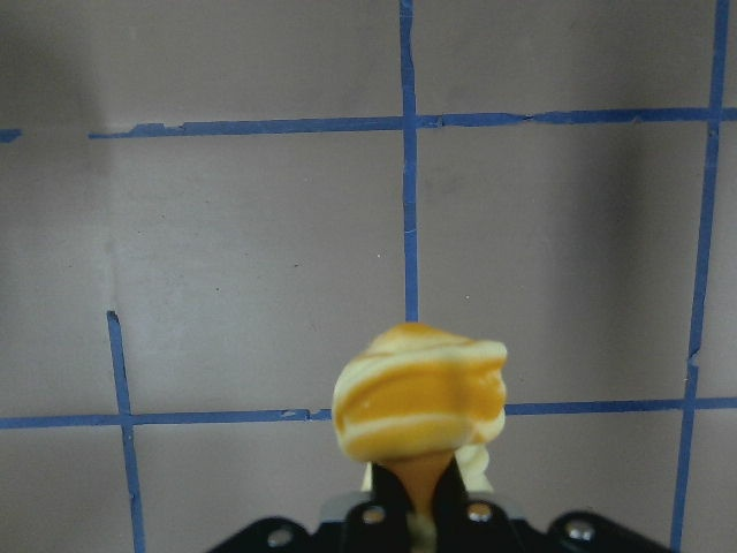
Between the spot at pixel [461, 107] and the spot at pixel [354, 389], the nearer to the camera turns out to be the spot at pixel [354, 389].
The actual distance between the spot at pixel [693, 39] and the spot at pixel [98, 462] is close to 23.6 inches.
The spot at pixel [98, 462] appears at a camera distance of 18.5 inches.
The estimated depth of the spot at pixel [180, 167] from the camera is 16.6 inches.
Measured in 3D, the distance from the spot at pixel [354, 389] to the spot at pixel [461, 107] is 12.7 inches.
